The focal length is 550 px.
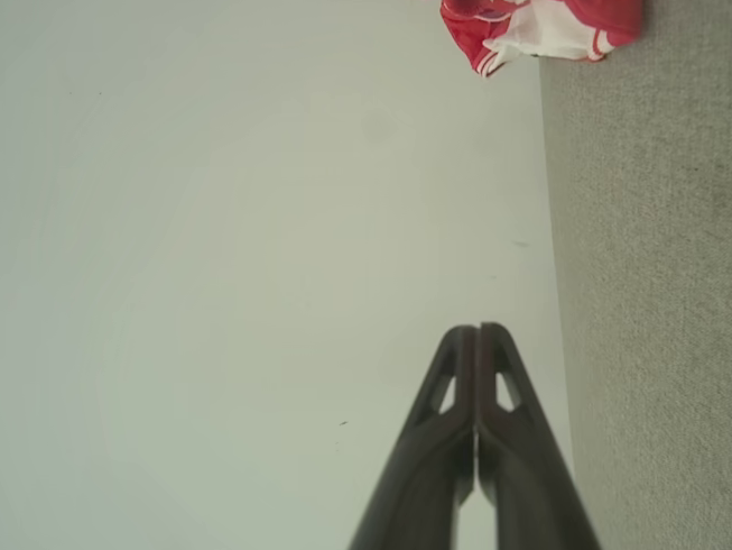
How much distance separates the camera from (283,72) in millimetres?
527

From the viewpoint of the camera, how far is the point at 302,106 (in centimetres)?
53.1

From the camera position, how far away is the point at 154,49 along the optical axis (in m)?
0.52

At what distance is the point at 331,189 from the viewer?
1.766ft

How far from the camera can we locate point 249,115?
0.54m

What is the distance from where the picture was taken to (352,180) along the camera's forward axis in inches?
21.08

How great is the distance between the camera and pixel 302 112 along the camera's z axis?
20.94 inches

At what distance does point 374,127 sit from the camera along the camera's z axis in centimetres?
52.6

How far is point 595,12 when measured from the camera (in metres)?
0.17
